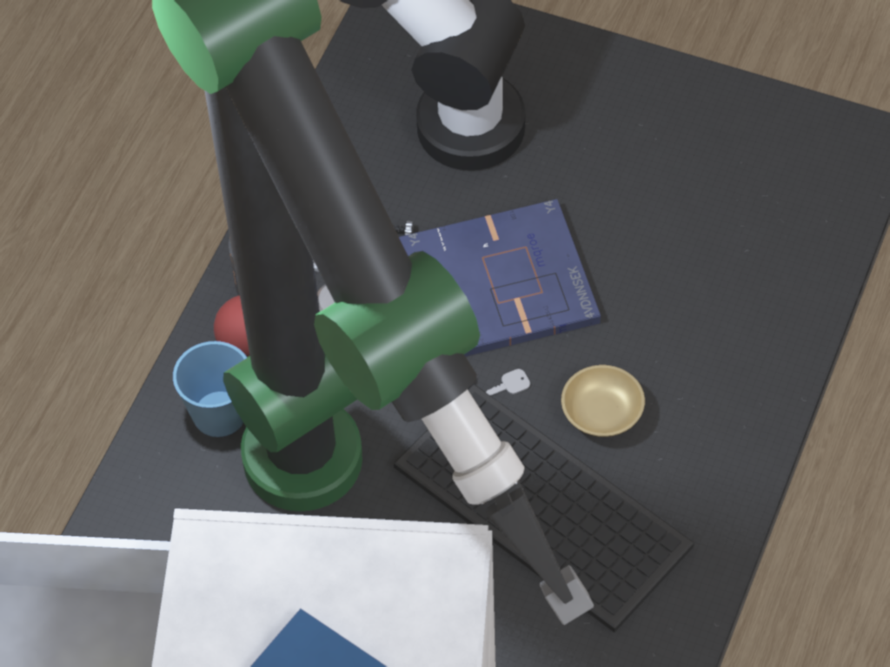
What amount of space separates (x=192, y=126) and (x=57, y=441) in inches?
22.84

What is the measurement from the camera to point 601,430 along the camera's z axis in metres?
2.81

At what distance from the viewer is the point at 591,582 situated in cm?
270.2

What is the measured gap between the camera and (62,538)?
89.20 inches

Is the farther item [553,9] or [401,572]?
[553,9]

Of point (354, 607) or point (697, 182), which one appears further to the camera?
point (697, 182)

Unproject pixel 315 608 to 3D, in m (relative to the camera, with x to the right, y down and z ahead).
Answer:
(-0.108, 0.228, 2.188)

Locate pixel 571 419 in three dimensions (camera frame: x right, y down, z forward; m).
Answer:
(0.134, 0.092, 2.801)

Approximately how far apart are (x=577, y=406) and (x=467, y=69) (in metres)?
0.39

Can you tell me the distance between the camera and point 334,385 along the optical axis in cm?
265.1

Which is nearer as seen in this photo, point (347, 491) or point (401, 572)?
point (401, 572)

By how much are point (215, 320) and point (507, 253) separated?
33.5 centimetres

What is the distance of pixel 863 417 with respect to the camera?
3.71 meters

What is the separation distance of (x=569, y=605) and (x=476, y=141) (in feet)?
2.75

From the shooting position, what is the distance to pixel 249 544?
2223 millimetres

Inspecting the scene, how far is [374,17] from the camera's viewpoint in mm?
3142

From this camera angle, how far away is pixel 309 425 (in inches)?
104.84
